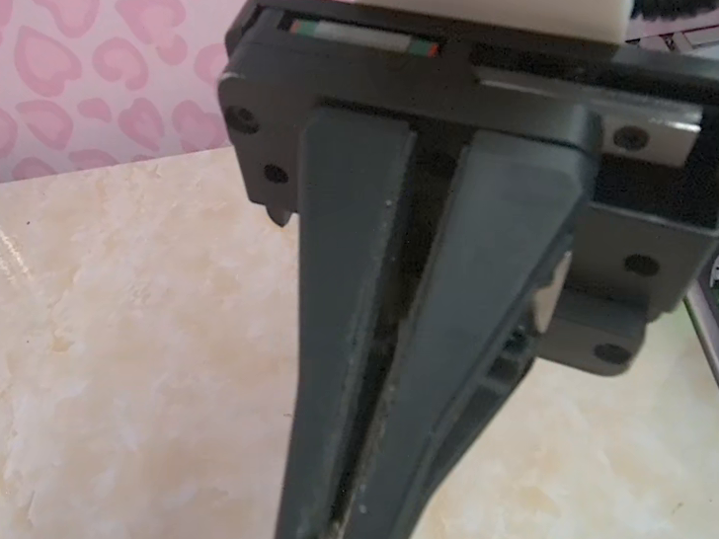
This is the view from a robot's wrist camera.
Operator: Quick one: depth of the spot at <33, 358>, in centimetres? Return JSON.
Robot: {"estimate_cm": 52.0}
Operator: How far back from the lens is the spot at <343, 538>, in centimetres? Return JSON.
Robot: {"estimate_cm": 10.2}
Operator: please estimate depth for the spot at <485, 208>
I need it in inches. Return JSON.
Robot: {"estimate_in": 4.3}
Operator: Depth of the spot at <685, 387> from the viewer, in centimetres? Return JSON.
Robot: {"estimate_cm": 40.4}
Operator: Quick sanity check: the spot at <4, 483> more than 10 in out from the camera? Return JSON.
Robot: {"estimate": true}
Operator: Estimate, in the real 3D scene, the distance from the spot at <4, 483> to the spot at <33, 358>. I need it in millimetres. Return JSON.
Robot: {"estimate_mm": 106}
